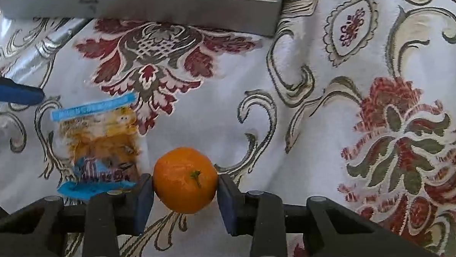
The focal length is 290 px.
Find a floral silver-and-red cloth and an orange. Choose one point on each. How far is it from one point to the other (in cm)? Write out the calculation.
Floral silver-and-red cloth: at (363, 104), depth ≈ 14.5 cm
Orange: at (185, 179), depth ≈ 13.3 cm
Gap in the image plane ≈ 11.1 cm
Depth gap = 14.5 − 13.3 = 1.2 cm
Total distance = √(gap in the image plane² + depth gap²) = √(11.1² + 1.2²) = 11.2 cm
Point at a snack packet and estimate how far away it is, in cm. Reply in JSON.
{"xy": [98, 135], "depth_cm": 22.7}
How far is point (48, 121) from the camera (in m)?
0.24
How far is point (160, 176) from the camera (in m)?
0.14
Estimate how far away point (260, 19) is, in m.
0.23
